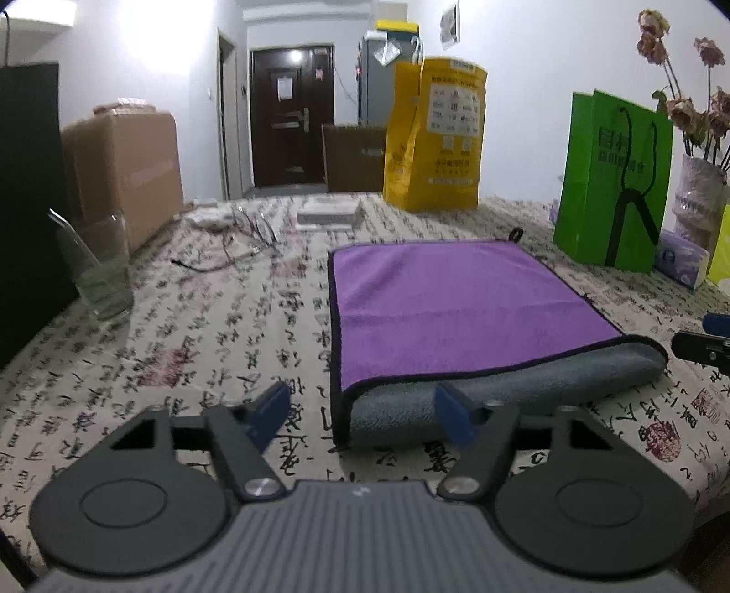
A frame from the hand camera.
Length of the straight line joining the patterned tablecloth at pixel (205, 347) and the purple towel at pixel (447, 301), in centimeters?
23 centimeters

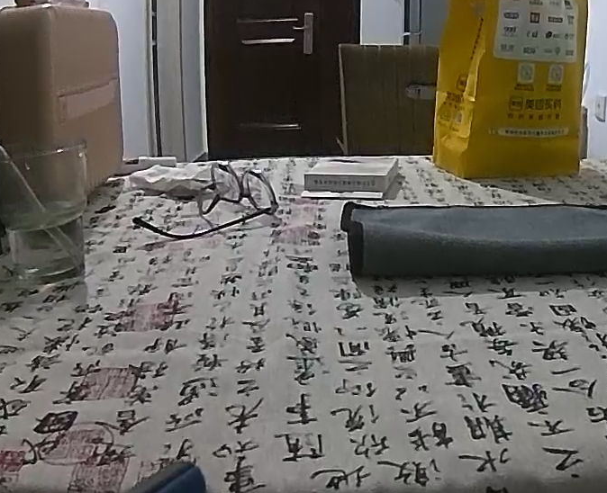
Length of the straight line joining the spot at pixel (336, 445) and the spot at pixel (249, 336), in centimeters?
14 centimeters

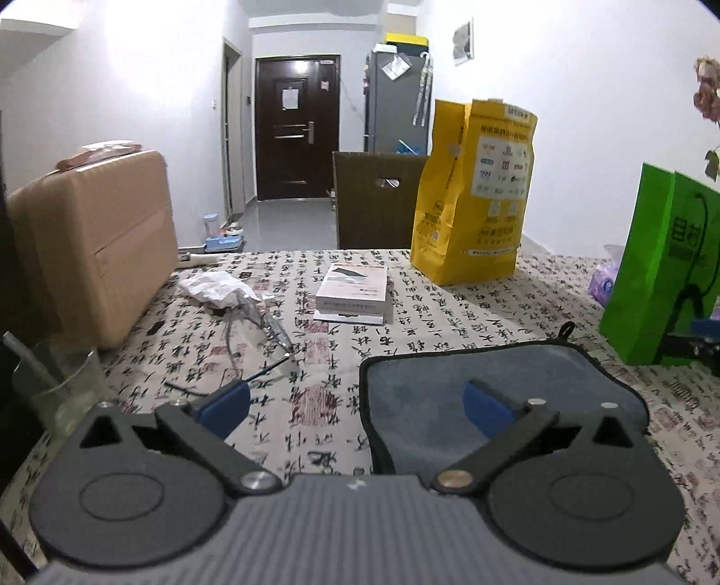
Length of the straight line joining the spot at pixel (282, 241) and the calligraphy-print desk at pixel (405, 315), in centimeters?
275 centimeters

